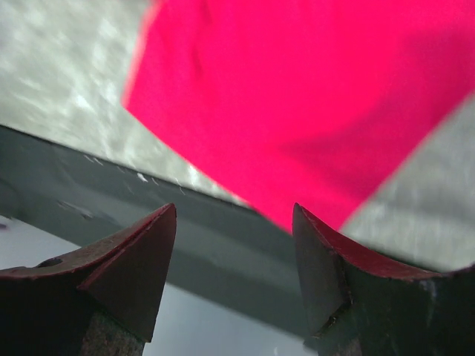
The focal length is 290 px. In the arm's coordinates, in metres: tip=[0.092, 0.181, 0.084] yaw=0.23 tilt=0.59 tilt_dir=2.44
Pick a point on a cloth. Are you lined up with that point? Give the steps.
Cloth: pixel (297, 100)
Spot straight below the gripper: (275, 163)
Error right in the picture ~ 0.013 m
Error up in the picture ~ 0.046 m
Picture right, in the arm's axes = (cos(yaw), sin(yaw)) = (cos(0.23), sin(0.23)) = (0.974, 0.228)
Picture up, in the arm's axes = (-sin(yaw), cos(yaw)) = (-0.228, 0.974)
Move = error right * picture right + error up * picture up = 0.013 * (0.974, 0.228) + 0.046 * (-0.228, 0.974) = (0.002, 0.048) m
New position = tip + move = (0.092, 0.181) + (0.002, 0.048) = (0.094, 0.229) m
Length of the move = sqrt(0.002**2 + 0.048**2) = 0.048 m
Lined up (within 0.02 m)? 0.048 >= 0.02, so no
